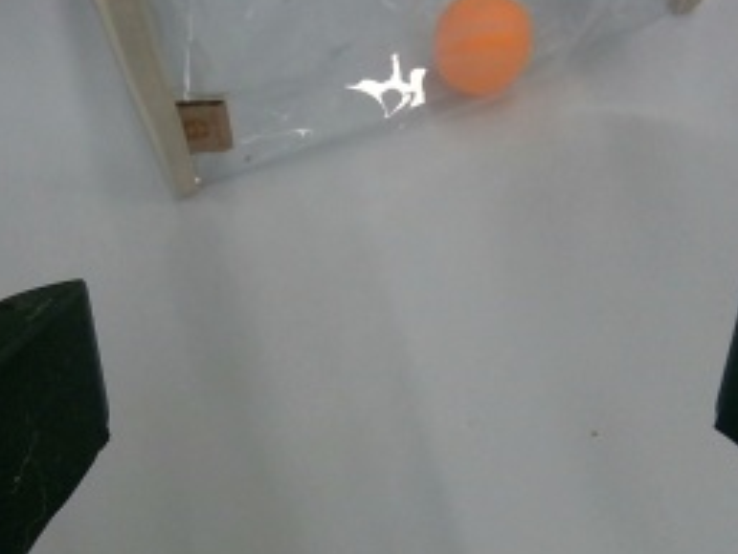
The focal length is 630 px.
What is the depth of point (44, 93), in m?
0.28
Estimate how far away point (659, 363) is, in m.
0.26
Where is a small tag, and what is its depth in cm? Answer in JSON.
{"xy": [199, 124], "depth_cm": 23.2}
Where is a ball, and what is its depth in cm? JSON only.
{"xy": [483, 41], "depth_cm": 26.2}
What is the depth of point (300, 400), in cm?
26.3
